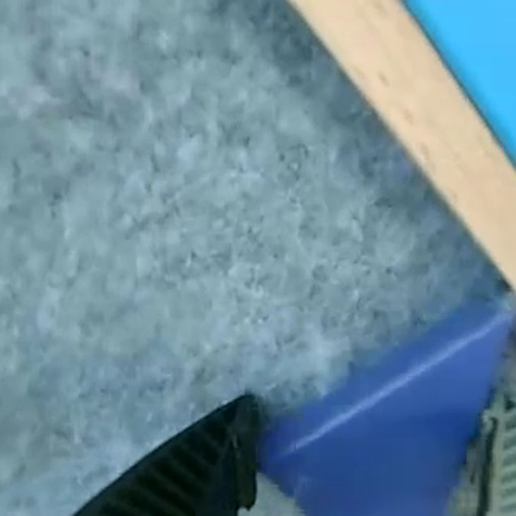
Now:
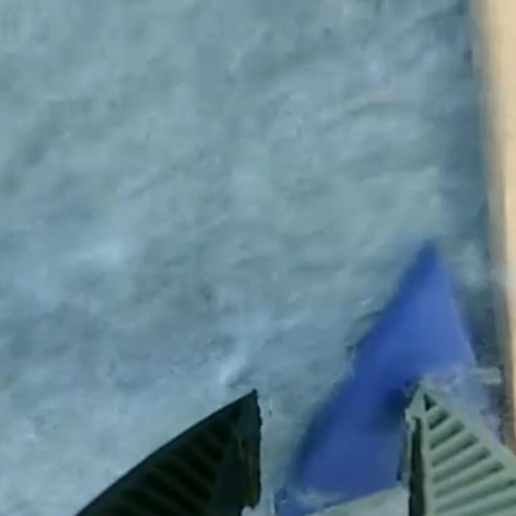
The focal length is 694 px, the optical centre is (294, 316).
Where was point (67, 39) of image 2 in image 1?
out of view
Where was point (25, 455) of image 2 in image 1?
out of view
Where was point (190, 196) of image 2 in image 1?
[6, 348]
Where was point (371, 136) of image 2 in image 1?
[156, 251]
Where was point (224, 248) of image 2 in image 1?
[60, 387]
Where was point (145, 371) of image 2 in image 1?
[39, 514]
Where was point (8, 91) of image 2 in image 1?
out of view
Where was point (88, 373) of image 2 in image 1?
out of view
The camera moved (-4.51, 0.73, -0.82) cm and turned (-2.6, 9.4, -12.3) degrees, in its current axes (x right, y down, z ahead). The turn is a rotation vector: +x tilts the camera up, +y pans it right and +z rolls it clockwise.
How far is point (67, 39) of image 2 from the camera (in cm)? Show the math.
In image 1: out of view, so can't triangulate
Depth ≈ 9.3 cm
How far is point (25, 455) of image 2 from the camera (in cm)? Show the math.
In image 1: out of view, so can't triangulate
Depth ≈ 13.5 cm
